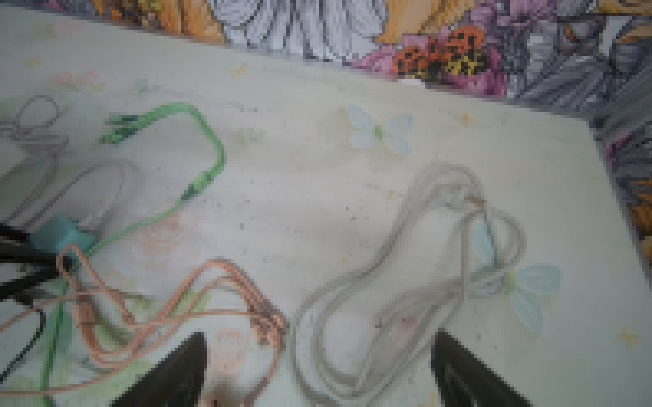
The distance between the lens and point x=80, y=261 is 24 cm.
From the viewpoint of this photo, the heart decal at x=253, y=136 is 33 cm away.
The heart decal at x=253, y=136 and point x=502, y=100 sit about 44 cm from each other.
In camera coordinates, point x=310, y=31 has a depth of 40 cm.
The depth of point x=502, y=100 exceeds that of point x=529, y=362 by 18 cm.
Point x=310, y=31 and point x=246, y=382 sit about 48 cm from each other.
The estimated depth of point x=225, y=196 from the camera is 29 cm.
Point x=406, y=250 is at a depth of 27 cm.
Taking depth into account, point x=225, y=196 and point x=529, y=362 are 37 cm apart.
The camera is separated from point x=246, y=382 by 21 cm.
